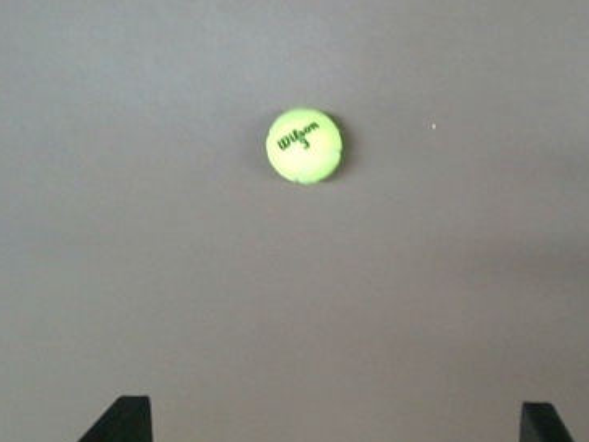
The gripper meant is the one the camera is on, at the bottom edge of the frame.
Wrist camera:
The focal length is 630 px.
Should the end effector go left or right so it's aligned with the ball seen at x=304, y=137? left
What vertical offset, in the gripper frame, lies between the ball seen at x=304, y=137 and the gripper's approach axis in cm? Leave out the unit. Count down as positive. -8.3
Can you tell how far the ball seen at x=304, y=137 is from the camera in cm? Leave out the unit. 56.0
